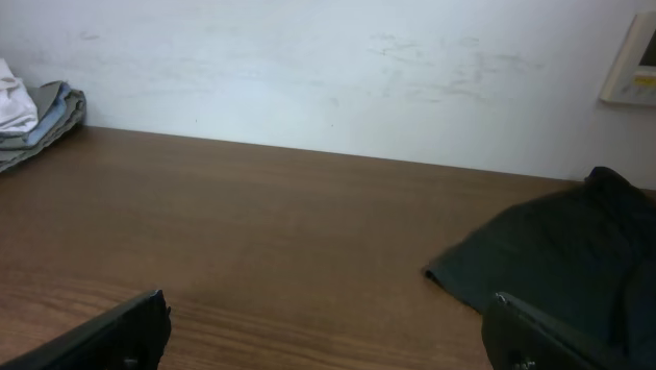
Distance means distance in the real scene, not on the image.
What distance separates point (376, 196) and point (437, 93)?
8.46 inches

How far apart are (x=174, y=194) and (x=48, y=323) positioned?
0.722 feet

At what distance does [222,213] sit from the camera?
17.37 inches

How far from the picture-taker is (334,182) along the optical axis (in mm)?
533

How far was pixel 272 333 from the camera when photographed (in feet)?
0.938

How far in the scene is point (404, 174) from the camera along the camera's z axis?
0.575 m

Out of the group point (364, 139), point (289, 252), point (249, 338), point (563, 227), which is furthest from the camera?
point (364, 139)

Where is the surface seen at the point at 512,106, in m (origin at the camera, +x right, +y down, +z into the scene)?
(0.307, -0.130, 0.559)

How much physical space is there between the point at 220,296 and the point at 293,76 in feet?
1.314

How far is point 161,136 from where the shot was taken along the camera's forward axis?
2.185 ft

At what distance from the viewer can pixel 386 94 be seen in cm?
57.9

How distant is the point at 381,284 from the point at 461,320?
80 millimetres

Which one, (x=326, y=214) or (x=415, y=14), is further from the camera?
(x=415, y=14)

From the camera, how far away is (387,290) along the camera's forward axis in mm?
338

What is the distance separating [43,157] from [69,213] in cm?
21.5

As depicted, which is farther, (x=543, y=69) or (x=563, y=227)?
(x=543, y=69)

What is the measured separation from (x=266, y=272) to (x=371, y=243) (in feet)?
0.423

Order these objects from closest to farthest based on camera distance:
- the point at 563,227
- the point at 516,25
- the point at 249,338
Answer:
1. the point at 249,338
2. the point at 563,227
3. the point at 516,25

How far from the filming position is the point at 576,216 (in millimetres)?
468

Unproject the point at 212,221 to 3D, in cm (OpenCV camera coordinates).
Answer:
(-14.5, 4.6, 42.3)

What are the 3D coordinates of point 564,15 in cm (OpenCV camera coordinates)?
(34.6, -24.8, 49.0)

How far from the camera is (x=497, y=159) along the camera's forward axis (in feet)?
1.984

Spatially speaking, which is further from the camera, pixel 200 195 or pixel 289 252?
pixel 200 195
